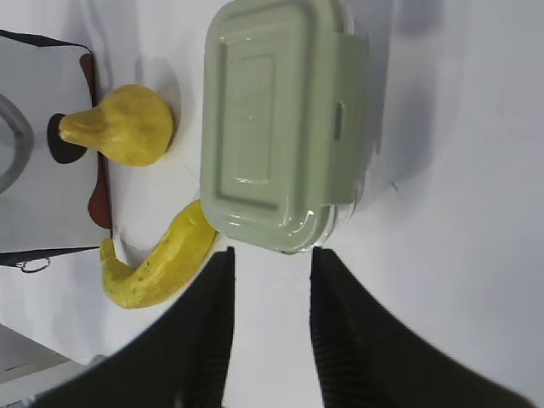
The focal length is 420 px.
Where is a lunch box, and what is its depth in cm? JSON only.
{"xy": [280, 119], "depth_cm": 21.9}
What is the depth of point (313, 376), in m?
0.29
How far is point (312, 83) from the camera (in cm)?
20.6
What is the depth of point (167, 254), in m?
0.34
